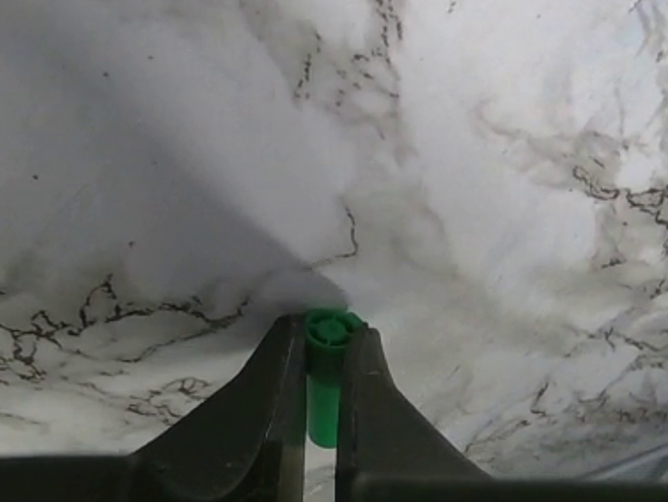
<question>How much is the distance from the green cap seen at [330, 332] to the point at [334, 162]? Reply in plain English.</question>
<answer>Straight-line distance, the green cap seen at [330, 332] to the point at [334, 162]: 1.5 inches.</answer>
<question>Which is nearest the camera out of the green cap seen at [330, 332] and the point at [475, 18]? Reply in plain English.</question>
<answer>The green cap seen at [330, 332] and the point at [475, 18] differ in depth, and the closer of them is the point at [475, 18].</answer>
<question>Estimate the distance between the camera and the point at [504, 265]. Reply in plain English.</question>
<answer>Relative to the camera, the point at [504, 265] sits at a depth of 6.4 inches.</answer>
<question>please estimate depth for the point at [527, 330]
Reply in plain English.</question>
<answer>From where the picture was taken, the point at [527, 330] is about 7.6 inches away.</answer>
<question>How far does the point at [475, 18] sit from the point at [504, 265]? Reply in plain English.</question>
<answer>The segment joining the point at [504, 265] and the point at [475, 18] has a length of 2.8 inches.</answer>
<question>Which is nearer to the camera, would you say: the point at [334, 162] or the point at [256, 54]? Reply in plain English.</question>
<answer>For the point at [334, 162] versus the point at [256, 54], closer to the camera is the point at [256, 54].</answer>
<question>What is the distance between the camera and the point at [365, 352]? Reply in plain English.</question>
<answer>Seen from the camera, the point at [365, 352] lies at a depth of 5.1 inches.</answer>
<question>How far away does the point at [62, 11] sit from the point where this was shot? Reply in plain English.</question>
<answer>Along the camera's viewing axis, the point at [62, 11] is 3.3 inches out.</answer>
